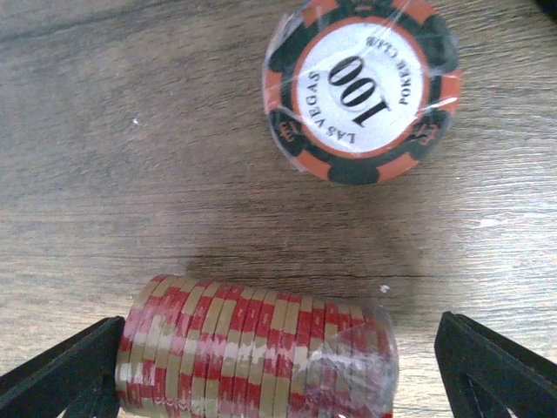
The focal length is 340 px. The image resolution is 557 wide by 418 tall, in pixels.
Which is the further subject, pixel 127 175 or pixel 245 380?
pixel 127 175

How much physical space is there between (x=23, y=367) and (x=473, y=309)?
0.381 feet

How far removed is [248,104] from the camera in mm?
98

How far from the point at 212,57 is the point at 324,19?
40mm

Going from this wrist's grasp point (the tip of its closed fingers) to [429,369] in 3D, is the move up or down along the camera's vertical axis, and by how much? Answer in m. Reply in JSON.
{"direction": "down", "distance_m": 0.018}

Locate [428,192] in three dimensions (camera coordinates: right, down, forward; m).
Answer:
(0.042, -0.006, 0.097)

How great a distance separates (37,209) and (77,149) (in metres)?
0.03

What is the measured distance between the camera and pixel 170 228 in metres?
0.11

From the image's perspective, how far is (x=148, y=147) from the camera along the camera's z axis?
0.350 ft

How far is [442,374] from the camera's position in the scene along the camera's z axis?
9.2 cm

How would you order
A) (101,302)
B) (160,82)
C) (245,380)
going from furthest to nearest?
1. (101,302)
2. (160,82)
3. (245,380)

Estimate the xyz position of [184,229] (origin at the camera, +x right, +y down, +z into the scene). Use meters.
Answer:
(-0.033, 0.006, 0.113)

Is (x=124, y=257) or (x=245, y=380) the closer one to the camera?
(x=245, y=380)

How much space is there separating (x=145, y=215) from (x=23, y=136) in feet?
0.16

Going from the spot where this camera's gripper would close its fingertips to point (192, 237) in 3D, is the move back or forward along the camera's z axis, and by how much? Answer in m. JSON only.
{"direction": "forward", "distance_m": 0.018}

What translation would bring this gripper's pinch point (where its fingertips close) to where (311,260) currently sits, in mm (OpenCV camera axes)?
(9, -19, 14)

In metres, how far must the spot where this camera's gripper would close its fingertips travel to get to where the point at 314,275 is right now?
0.02

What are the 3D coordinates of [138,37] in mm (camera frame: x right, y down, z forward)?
(-41, -50, 98)

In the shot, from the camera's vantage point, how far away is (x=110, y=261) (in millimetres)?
122

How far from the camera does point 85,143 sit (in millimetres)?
110

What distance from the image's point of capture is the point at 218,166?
105 mm

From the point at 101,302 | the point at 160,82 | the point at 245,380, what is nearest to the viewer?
the point at 245,380

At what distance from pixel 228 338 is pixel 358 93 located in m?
0.06

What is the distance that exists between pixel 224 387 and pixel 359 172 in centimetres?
5.9

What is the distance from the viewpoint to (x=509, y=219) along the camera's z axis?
0.10 metres

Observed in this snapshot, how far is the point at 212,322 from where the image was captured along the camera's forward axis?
0.285ft

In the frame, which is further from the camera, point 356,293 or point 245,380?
point 356,293
